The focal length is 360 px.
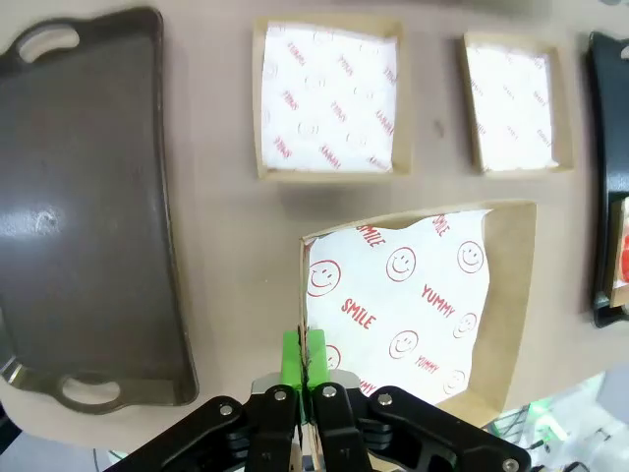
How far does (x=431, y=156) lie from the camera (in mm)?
322

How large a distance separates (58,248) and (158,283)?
0.397ft

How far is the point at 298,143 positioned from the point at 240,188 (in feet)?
0.215

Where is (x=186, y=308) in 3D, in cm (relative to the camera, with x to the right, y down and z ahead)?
(-12.5, 6.6, 32.8)

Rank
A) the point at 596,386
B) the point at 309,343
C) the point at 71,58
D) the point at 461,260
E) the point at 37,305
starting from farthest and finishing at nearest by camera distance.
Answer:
the point at 596,386
the point at 37,305
the point at 71,58
the point at 461,260
the point at 309,343

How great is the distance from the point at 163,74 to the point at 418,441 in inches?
13.22

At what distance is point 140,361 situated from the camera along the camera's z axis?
1.081 feet

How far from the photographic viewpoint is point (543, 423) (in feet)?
1.830

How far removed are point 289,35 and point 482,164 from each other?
0.219 meters

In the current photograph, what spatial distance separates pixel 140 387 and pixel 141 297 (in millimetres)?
104

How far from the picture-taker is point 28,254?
11.74 inches

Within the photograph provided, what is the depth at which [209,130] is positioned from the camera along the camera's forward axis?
30.0cm

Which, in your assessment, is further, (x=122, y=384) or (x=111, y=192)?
(x=122, y=384)

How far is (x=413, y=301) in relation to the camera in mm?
153

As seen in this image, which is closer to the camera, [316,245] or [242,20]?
[316,245]

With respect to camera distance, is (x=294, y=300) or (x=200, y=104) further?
(x=294, y=300)

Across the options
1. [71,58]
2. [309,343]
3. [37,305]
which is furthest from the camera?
[37,305]

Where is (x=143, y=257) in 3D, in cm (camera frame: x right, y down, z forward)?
(-16.1, 1.6, 31.1)

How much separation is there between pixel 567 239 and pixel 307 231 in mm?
315

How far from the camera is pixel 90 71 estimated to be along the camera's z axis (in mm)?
274

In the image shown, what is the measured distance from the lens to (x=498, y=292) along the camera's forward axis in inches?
6.72

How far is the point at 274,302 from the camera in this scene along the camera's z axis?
1.098 ft

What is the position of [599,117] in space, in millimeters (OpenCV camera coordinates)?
(354, -153, 320)
